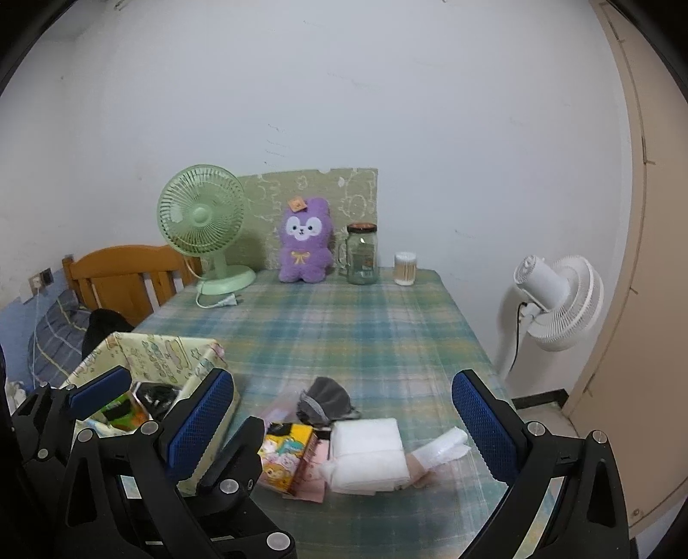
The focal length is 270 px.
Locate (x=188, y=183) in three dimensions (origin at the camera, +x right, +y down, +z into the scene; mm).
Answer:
(-336, -245, 472)

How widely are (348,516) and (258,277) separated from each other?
63.6cm

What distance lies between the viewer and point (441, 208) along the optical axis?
0.667 meters

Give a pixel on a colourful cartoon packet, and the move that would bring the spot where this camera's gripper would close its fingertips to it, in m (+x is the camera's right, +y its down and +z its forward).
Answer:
(286,456), offset (-0.053, 0.113, 0.082)

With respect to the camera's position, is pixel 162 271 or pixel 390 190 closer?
pixel 390 190

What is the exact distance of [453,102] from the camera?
530mm

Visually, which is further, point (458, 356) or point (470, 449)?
point (458, 356)

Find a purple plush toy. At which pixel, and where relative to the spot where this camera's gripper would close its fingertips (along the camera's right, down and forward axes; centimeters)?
(304, 247), offset (-9.3, -15.3, 50.7)

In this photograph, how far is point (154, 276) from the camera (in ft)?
2.562

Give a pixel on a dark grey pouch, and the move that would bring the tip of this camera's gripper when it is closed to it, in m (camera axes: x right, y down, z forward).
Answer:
(325, 398), offset (-0.020, 0.076, 0.148)

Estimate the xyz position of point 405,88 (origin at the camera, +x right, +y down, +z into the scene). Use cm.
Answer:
(16.7, -54.6, 52.7)

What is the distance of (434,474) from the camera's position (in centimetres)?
21.3

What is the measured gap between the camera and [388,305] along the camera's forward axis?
54.3cm

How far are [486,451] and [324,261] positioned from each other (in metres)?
0.616

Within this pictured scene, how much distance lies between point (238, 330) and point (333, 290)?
9.60 inches

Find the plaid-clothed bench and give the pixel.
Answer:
(344,327)

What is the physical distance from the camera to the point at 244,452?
0.294ft

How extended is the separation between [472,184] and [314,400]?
680 millimetres

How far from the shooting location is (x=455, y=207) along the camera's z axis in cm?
66.3

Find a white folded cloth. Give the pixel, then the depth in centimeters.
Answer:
(370,456), 21.4 centimeters

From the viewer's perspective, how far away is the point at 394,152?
0.613 metres

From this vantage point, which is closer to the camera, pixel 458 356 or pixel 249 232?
pixel 458 356
